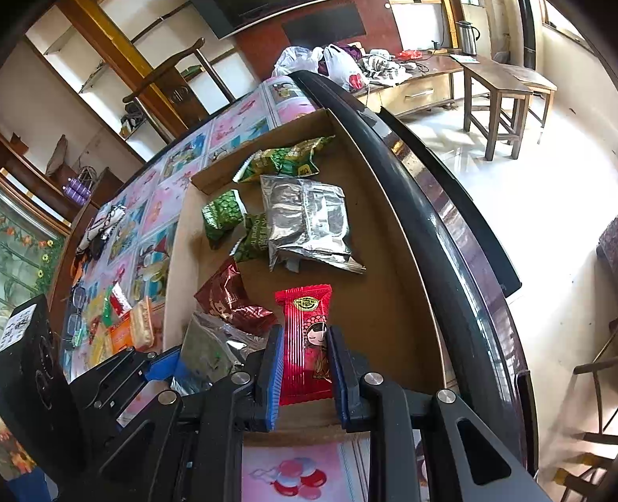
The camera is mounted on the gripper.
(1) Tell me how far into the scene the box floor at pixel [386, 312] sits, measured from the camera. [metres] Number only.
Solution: 0.155
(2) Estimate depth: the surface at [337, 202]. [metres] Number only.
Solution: 0.186
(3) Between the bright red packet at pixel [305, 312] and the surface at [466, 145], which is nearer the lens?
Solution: bright red packet at pixel [305, 312]
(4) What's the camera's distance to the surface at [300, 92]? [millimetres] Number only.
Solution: 391
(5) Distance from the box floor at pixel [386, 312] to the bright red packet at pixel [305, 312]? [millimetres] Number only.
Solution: 60
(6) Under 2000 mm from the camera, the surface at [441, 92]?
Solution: yes
